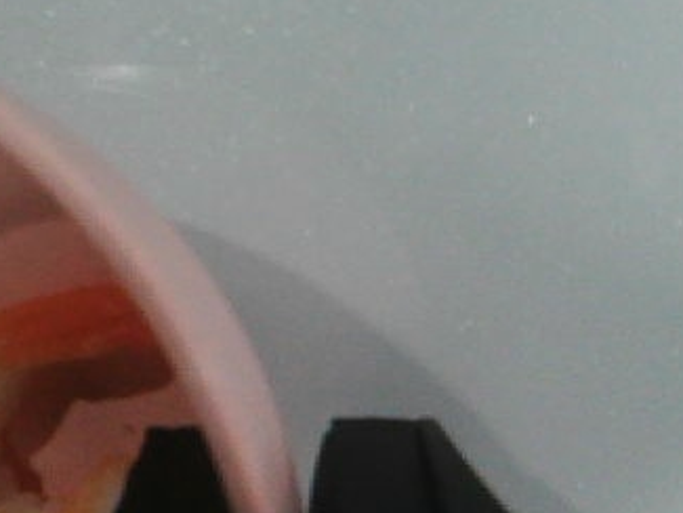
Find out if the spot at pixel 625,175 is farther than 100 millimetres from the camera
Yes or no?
Yes.
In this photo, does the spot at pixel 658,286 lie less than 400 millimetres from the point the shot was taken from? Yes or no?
Yes.
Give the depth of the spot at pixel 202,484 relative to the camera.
Approx. 99 millimetres.
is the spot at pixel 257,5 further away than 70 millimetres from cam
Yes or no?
Yes.
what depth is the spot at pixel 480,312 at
Approx. 147 millimetres.
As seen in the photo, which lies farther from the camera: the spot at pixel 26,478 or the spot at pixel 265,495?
The spot at pixel 26,478.
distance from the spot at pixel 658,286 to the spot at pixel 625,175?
Approx. 16 millimetres.
